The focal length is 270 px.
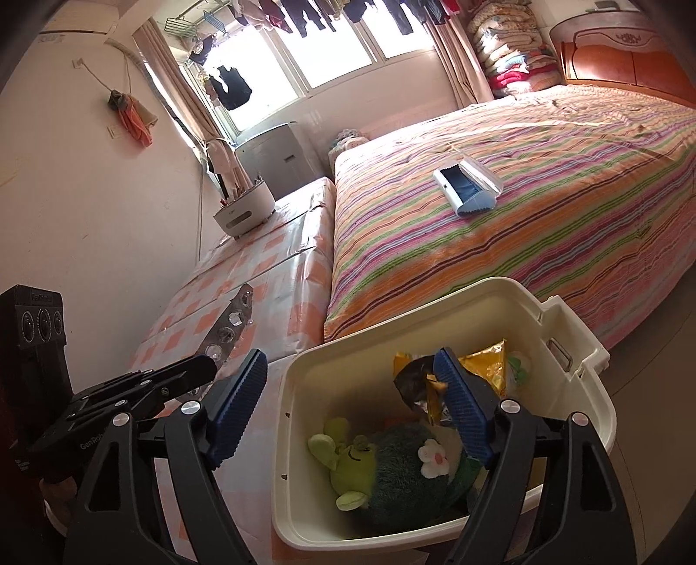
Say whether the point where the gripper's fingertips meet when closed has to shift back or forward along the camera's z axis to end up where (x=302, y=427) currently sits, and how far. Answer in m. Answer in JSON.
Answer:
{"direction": "forward", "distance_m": 0.067}

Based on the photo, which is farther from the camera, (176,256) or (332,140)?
(332,140)

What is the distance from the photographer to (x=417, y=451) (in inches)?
6.71

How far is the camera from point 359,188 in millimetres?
613

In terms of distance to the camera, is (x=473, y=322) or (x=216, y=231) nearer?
(x=473, y=322)

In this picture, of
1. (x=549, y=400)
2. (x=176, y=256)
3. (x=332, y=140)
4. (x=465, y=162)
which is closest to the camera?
(x=549, y=400)

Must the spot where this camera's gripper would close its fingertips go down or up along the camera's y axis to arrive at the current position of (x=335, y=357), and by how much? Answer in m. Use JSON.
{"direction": "down", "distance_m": 0.026}

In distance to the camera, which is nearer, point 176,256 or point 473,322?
point 473,322

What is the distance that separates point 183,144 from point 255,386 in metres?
1.843

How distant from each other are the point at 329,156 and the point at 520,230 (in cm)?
229.7

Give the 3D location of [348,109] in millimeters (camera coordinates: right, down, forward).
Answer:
(-11, -1721, 2204)

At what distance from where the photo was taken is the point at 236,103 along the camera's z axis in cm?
143.7

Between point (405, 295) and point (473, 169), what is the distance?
0.213m

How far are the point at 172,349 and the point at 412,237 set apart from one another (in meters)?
0.462

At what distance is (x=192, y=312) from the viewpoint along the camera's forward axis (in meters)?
0.516

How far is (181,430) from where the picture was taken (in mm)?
58

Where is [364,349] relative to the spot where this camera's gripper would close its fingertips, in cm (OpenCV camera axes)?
(1.2, 1.8, 9.4)

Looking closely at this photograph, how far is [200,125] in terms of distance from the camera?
1361 millimetres

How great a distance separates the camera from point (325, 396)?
9.38 inches

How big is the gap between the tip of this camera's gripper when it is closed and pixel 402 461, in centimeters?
11.0

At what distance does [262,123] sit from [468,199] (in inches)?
105.73

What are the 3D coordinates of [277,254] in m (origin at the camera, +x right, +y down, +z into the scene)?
(-0.141, -0.061, 0.515)

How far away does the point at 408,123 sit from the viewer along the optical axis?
89.80 inches

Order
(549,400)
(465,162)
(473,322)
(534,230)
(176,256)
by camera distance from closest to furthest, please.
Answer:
(549,400), (473,322), (534,230), (465,162), (176,256)

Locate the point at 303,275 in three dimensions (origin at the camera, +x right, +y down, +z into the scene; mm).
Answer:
(-67, -15, 392)

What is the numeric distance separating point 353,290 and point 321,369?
0.107 metres

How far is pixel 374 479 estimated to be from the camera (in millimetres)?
168
